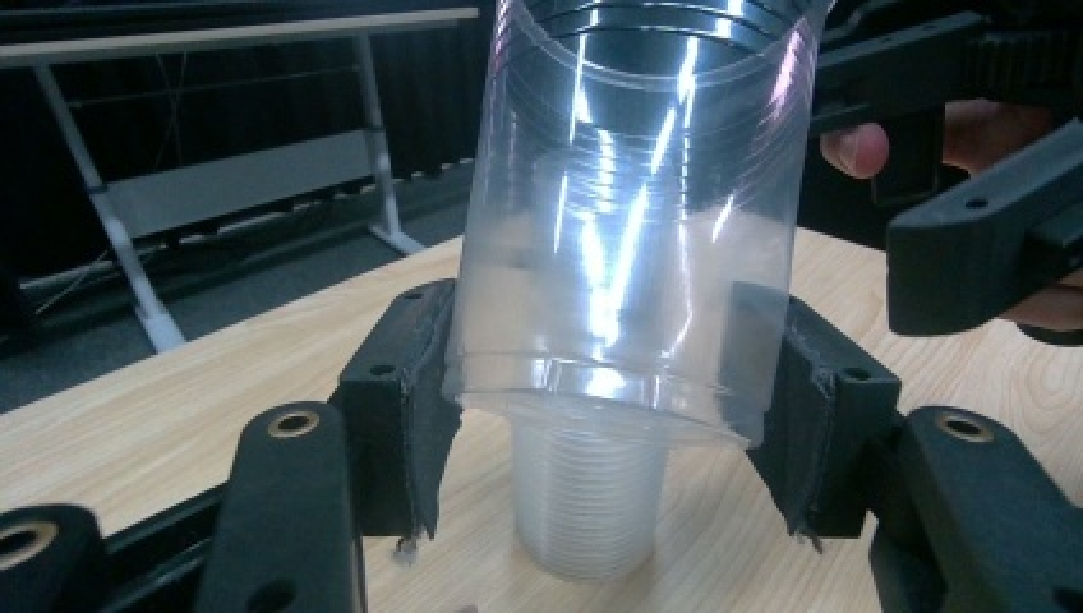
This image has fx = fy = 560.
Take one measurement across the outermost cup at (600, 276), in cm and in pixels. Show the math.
True size ≈ 4.8 cm
Endpoints: (464, 257), (785, 303)
Size in pixels = √((785 − 464)² + (303 − 257)²) = 324 px
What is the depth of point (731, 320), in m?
0.07
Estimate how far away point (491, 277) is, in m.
0.08
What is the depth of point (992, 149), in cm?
16.9
